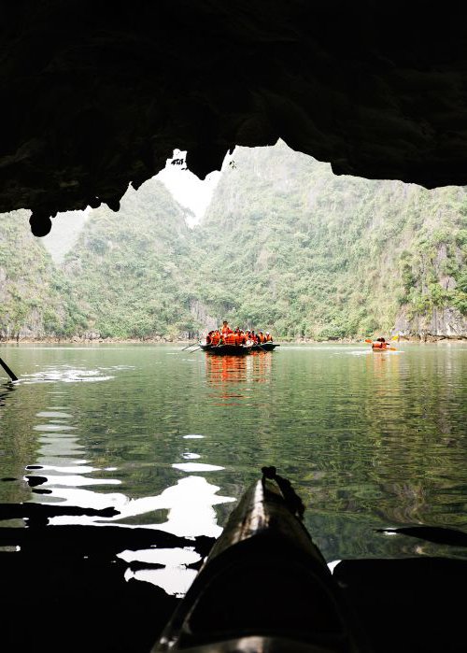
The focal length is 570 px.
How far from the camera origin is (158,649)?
6.53ft

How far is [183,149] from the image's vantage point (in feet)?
26.1

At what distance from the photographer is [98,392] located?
46.2 ft

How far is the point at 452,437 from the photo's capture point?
8070 millimetres

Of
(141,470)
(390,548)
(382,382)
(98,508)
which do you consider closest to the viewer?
(390,548)

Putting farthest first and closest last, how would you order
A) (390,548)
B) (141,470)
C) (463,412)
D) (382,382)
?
(382,382)
(463,412)
(141,470)
(390,548)

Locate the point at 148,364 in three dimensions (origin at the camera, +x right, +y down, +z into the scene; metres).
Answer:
(-4.02, 1.82, 27.16)

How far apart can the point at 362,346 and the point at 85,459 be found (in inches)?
2662

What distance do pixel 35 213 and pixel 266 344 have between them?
1270 inches

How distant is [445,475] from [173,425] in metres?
4.67

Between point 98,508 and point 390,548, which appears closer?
point 390,548

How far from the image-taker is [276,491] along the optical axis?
3545mm

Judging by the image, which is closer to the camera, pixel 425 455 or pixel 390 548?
pixel 390 548

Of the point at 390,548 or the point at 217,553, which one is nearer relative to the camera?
the point at 217,553

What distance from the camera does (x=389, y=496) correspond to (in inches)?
202

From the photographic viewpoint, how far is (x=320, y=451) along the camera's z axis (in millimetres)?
7188

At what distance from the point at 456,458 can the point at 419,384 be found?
389 inches

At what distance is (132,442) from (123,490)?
2511 millimetres

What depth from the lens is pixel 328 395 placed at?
44.0 ft

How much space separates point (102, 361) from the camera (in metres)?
29.9

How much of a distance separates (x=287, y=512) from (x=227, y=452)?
4.21 meters

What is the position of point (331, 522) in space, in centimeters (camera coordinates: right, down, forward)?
(74, 150, 435)

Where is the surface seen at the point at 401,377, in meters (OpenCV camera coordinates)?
(5.41, 1.66, 18.41)
